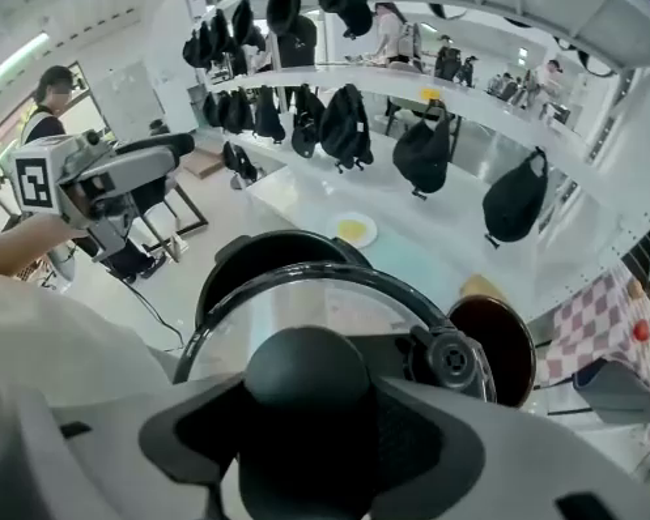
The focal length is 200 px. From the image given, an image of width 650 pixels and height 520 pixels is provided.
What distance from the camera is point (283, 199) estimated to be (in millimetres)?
1484

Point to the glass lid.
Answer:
[301, 295]

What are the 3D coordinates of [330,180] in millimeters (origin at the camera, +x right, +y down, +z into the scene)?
(24, -337, 821)

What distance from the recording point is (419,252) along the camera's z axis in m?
0.545

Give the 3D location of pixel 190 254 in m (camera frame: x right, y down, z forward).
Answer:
(-1.122, -0.070, 1.450)

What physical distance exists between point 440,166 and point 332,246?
1.303 ft

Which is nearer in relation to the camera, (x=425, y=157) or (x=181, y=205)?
(x=425, y=157)

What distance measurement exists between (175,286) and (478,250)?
179.2cm

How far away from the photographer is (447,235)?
1.973 ft

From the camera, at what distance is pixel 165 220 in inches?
67.29

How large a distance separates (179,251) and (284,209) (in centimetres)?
100.0

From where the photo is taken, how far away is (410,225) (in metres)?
0.620

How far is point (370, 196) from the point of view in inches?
28.11

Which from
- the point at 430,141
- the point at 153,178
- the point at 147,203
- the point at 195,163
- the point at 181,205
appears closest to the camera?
the point at 153,178

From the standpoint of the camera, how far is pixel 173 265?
4.524 ft

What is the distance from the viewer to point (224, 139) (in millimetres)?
1263

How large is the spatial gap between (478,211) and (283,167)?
1.638 meters
